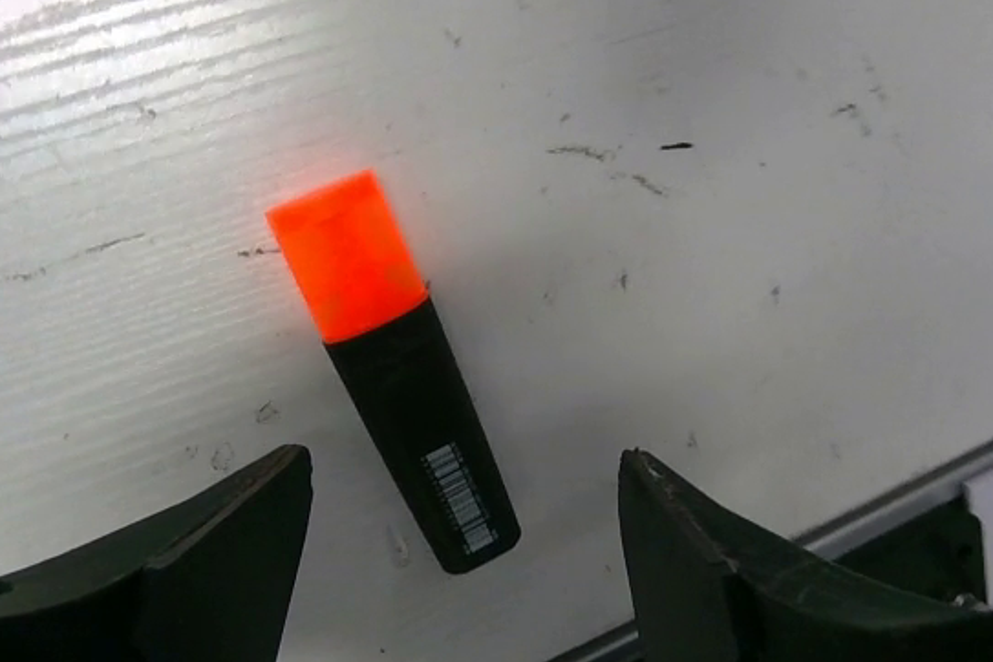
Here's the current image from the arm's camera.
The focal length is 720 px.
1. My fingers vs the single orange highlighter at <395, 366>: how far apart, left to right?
Left: 1.6 cm
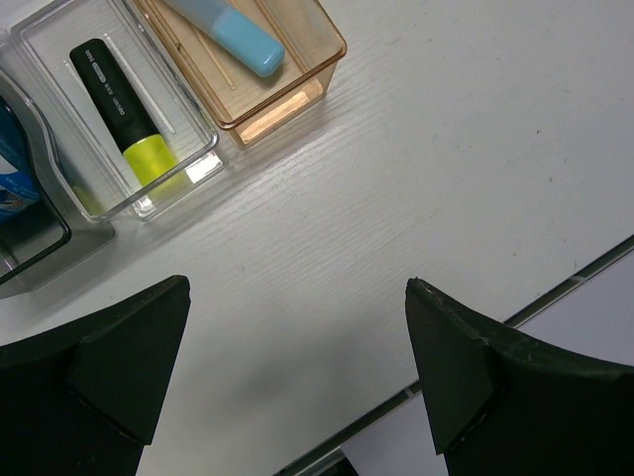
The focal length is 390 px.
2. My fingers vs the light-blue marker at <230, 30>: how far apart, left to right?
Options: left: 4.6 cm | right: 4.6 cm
left: 4.6 cm
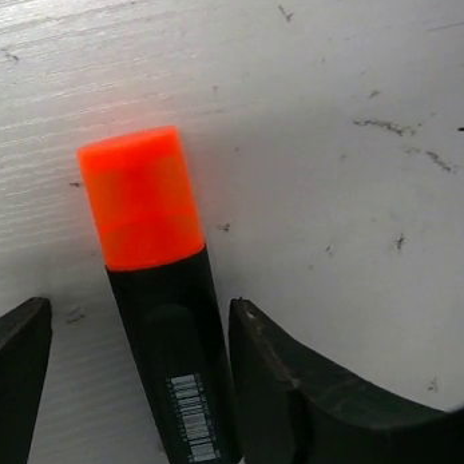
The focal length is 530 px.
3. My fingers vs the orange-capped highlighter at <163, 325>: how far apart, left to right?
Right: 0.8 cm
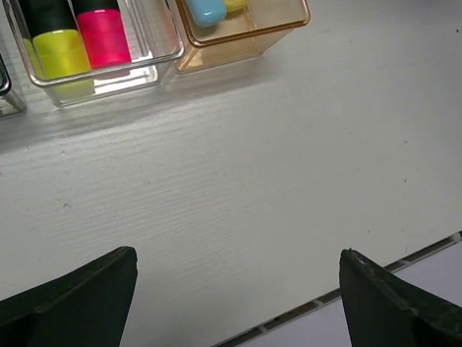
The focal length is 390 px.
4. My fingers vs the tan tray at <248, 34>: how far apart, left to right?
Right: 0.3 cm
